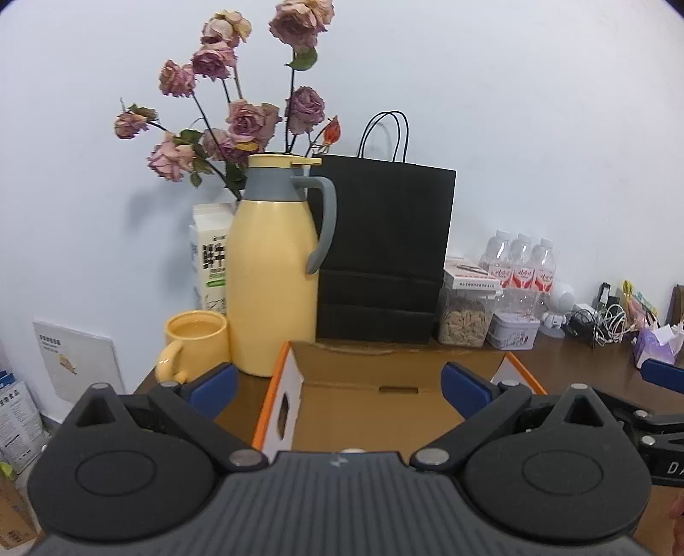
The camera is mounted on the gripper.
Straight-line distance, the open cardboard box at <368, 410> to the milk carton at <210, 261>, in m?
0.331

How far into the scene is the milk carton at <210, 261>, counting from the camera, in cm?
48.3

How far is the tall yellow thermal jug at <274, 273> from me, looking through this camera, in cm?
40.7

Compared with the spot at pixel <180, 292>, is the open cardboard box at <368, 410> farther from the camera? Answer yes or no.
No

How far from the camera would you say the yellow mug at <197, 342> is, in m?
0.390

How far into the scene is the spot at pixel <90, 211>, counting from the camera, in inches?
24.6

